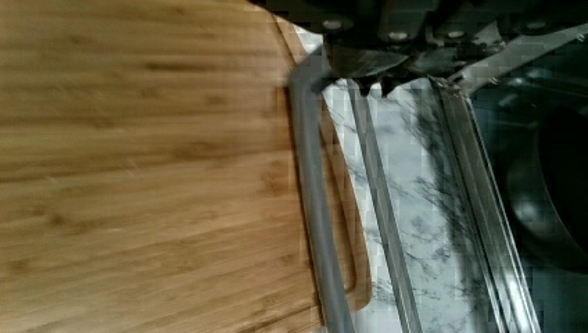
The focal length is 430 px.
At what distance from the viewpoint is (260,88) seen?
35.1 centimetres

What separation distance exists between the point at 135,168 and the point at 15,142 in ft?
0.218

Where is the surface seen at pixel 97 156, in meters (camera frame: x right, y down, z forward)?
(-0.127, -0.004, 0.268)

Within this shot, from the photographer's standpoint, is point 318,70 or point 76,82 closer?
point 76,82

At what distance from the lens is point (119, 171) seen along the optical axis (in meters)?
0.271

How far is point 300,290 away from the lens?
0.302 meters

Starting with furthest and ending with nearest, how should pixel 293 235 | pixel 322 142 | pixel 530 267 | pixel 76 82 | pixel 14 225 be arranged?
1. pixel 530 267
2. pixel 322 142
3. pixel 293 235
4. pixel 76 82
5. pixel 14 225

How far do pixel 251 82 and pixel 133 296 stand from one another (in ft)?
0.602

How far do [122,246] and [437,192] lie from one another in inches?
12.22

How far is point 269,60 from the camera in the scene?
36.8 cm

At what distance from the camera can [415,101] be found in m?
0.473

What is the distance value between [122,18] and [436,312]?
1.162ft

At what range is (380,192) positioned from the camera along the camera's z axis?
11.76 inches

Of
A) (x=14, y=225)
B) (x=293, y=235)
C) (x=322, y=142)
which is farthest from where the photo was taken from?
(x=322, y=142)

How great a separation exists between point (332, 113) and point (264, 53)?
0.276ft

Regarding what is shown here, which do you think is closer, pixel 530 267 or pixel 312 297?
pixel 312 297

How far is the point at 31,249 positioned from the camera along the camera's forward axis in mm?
232

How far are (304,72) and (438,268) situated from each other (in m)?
0.222

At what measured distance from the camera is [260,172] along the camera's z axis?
0.322 m

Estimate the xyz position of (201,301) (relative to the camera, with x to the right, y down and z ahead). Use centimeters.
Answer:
(-6.1, 8.7, 26.6)

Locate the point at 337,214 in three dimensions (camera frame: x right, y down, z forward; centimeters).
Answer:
(3.0, 4.2, 34.3)

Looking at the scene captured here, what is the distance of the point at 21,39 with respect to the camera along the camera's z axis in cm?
27.3

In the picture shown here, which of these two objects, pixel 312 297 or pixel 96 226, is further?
pixel 312 297
